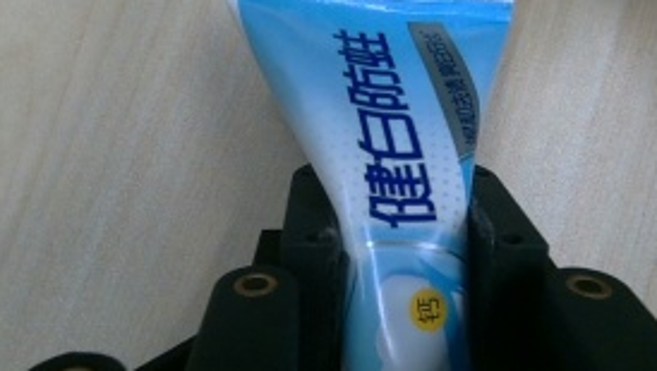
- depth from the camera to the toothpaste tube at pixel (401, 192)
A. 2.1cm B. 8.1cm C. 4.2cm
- B. 8.1cm
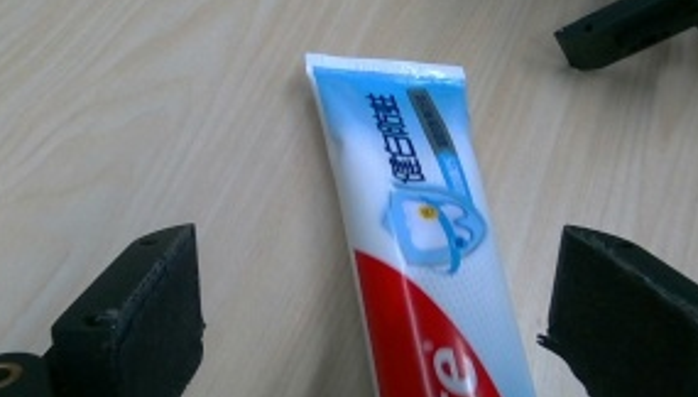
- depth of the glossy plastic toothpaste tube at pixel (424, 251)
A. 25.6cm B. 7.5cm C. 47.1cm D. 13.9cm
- D. 13.9cm
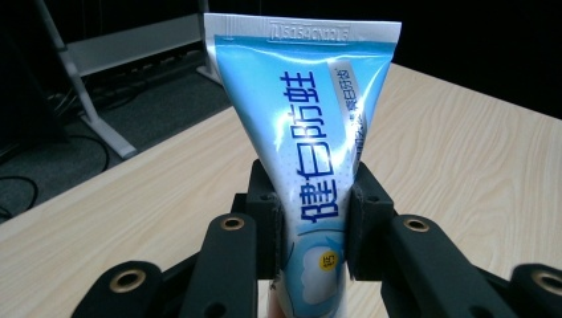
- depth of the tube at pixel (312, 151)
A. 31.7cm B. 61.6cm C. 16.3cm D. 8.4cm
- D. 8.4cm
